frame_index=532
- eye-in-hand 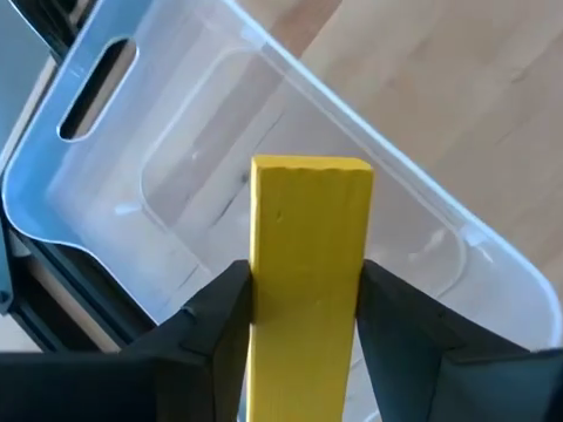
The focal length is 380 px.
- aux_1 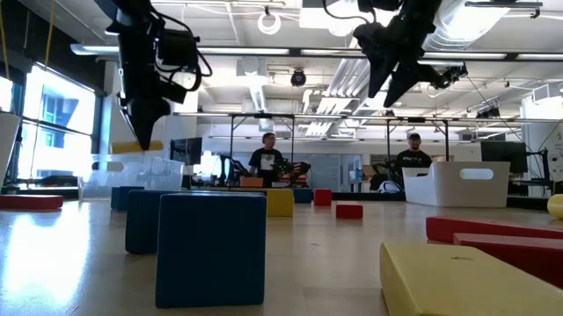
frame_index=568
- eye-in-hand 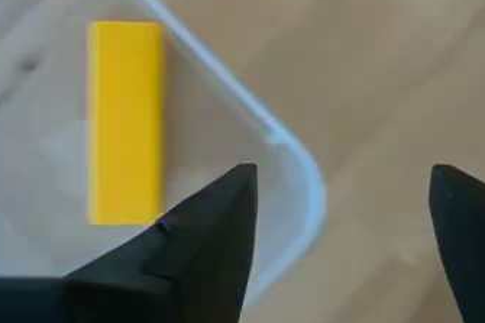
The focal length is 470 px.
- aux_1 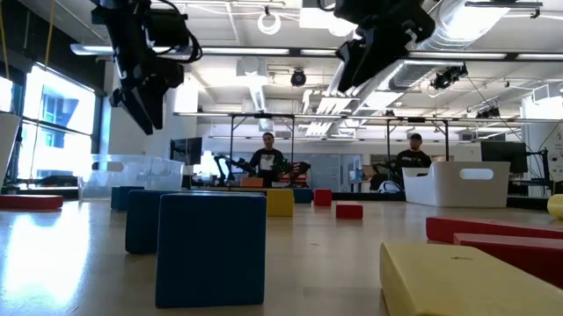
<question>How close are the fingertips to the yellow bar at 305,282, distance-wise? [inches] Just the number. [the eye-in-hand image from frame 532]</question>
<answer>0.5</answer>
